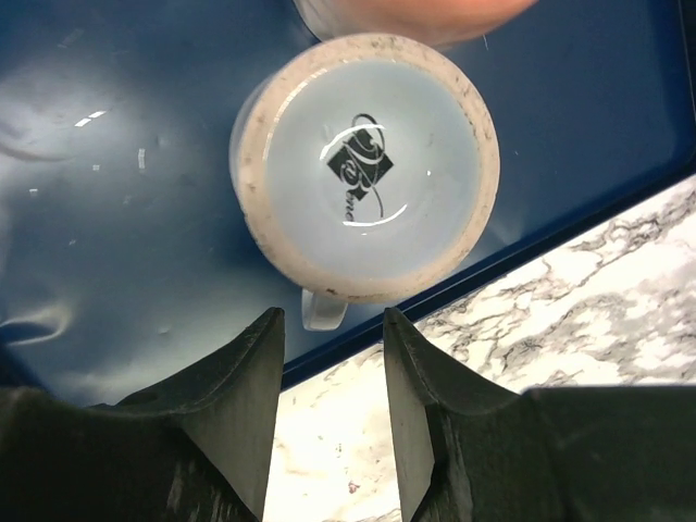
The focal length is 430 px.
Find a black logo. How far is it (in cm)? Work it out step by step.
Position in the image: (361, 162)
Edges: (337, 175), (390, 160)
Size in the image = sqrt((390 - 337)**2 + (175 - 160)**2) = 55 px
Physical size ~ 1.5 cm
Distance from the camera = focal length * physical size / size in the image = 430 * 1.5 / 55 = 11.7 cm
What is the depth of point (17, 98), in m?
0.164
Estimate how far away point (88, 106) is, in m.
0.170
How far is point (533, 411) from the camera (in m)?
0.035
